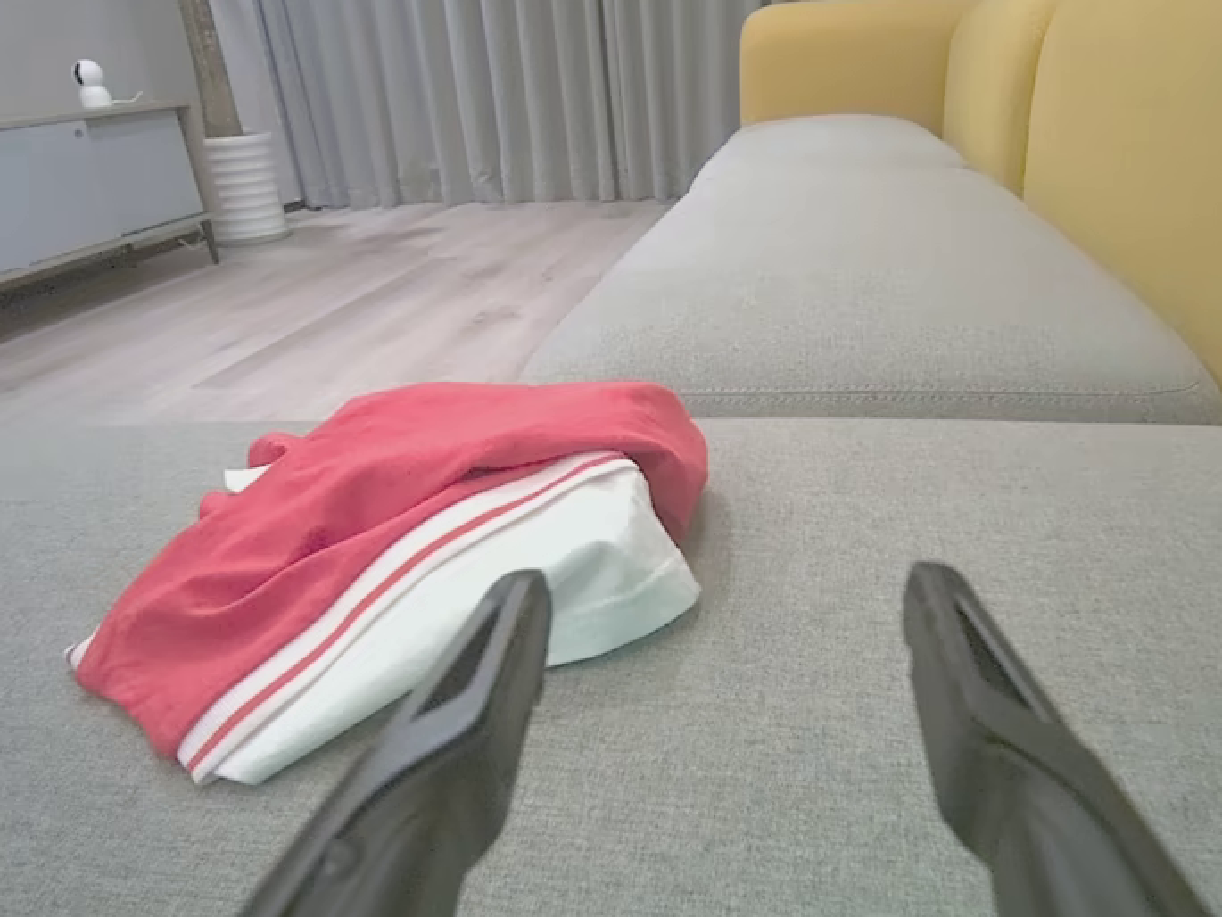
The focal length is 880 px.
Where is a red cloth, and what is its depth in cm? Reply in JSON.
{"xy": [416, 446], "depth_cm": 29.1}
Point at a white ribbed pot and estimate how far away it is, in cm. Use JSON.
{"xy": [241, 173], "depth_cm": 306.1}
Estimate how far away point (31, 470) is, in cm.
45.1
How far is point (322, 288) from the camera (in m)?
2.49
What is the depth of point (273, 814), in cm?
23.3
